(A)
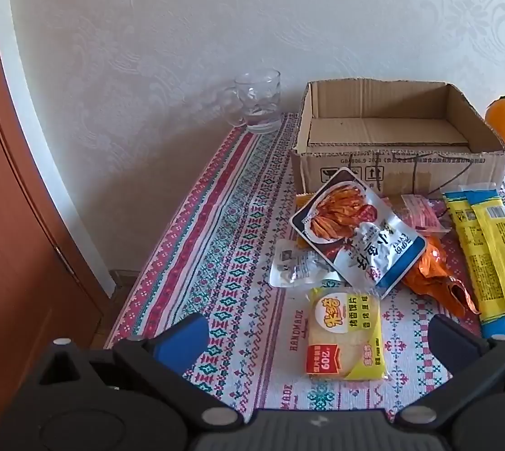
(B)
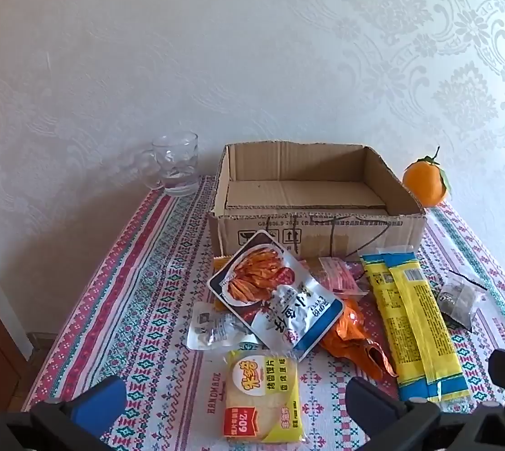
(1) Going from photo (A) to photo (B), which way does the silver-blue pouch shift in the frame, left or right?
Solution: Left
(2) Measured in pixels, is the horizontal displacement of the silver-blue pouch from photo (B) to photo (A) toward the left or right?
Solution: Right
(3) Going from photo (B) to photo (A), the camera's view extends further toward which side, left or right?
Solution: Left
